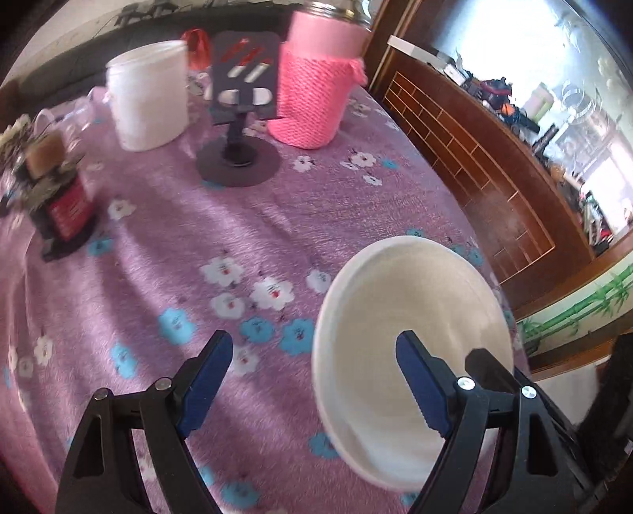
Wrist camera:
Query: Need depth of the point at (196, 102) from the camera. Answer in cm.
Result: 24.3 centimetres.
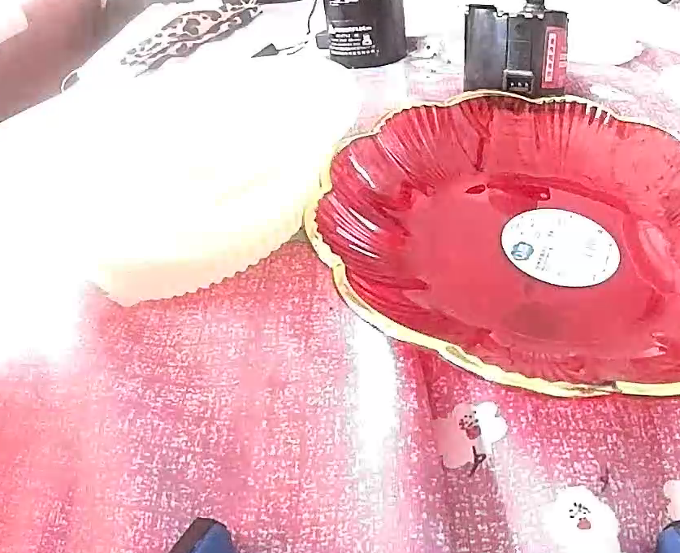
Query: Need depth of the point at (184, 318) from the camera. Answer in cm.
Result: 16.9 centimetres.
